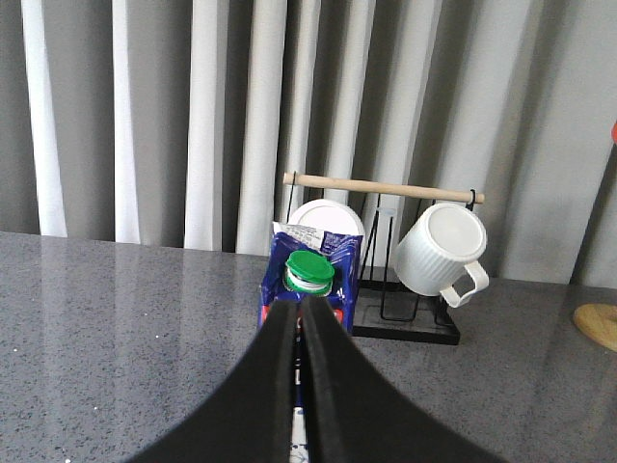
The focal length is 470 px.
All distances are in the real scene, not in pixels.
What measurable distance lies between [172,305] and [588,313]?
1.836 feet

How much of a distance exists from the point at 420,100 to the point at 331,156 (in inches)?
5.89

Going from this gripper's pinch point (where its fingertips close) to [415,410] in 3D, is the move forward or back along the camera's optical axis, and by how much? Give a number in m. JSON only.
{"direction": "back", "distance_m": 0.046}

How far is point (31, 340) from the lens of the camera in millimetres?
498

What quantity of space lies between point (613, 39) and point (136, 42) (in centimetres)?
64.0

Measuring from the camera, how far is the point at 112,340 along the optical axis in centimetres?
51.3

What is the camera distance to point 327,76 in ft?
2.256

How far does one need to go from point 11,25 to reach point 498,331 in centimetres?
79.8

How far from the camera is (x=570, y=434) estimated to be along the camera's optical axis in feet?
1.500

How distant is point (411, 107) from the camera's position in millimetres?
680

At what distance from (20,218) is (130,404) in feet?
1.604

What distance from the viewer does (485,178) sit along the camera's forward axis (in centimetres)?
70.3

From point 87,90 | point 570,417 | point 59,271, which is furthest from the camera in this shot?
point 87,90

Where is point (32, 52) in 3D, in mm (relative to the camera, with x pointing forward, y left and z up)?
(657, 378, 218)

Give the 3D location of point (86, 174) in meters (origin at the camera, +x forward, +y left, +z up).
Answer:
(0.730, 0.339, 0.058)

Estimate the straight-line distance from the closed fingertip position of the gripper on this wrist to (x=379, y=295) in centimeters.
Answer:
55.7

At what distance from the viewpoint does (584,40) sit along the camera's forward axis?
0.647 m

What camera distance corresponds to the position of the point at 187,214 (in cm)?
73.8

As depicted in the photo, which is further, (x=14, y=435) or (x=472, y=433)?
(x=472, y=433)

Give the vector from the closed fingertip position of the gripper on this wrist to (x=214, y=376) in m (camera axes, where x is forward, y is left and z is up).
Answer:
(0.359, 0.093, -0.130)

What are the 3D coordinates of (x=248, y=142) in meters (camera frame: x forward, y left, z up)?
(0.695, 0.089, 0.103)

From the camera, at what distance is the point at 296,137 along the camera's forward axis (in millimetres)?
689

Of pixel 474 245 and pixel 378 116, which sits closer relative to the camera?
pixel 474 245

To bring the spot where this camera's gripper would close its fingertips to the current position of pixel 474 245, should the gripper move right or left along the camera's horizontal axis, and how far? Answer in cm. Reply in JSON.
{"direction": "right", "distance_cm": 17.7}

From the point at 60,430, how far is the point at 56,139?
444mm

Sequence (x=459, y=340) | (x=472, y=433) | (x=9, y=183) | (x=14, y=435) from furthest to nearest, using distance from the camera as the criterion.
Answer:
(x=9, y=183) > (x=459, y=340) > (x=472, y=433) > (x=14, y=435)

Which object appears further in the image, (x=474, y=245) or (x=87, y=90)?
(x=87, y=90)
